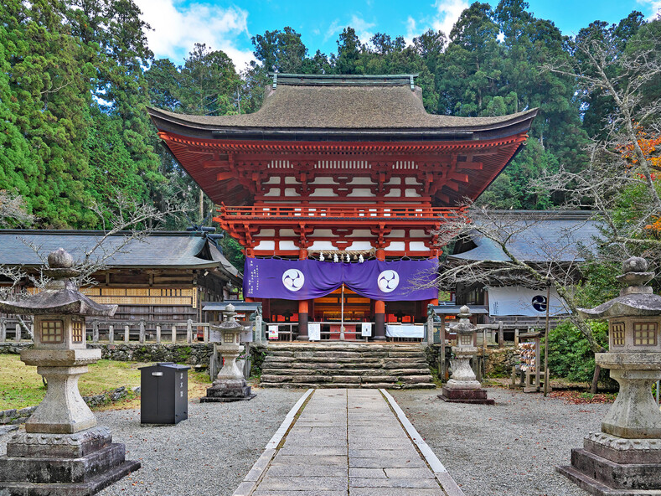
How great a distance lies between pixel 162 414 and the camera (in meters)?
8.13

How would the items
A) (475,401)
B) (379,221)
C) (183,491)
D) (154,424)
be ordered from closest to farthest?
1. (183,491)
2. (154,424)
3. (475,401)
4. (379,221)

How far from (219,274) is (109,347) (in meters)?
7.57

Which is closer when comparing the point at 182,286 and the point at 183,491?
the point at 183,491

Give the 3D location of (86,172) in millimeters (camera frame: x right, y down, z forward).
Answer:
(-14495, -4517, 29284)

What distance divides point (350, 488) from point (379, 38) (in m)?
54.5

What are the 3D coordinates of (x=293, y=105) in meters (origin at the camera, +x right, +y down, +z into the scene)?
(-1.57, -6.09, 20.78)

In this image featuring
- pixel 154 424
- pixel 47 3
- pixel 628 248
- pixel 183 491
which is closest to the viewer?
pixel 183 491

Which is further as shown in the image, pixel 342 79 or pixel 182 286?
pixel 342 79

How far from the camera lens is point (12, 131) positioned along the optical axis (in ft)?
79.6

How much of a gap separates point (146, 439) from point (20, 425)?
2.67m

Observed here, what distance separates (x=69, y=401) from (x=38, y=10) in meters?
31.8

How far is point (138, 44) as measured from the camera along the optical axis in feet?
129

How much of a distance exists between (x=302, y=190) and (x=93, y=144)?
819 inches

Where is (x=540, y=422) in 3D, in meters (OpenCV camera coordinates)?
(3.62, 3.00, 8.20)

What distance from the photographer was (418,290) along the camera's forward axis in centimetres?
1643

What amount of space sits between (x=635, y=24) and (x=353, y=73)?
996 inches

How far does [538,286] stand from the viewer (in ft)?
57.9

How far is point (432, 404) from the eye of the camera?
10.3 metres

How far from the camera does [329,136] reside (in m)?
15.9

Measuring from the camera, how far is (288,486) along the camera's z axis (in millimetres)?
4790

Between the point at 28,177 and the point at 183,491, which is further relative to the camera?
the point at 28,177

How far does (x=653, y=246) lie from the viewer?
38.5 ft
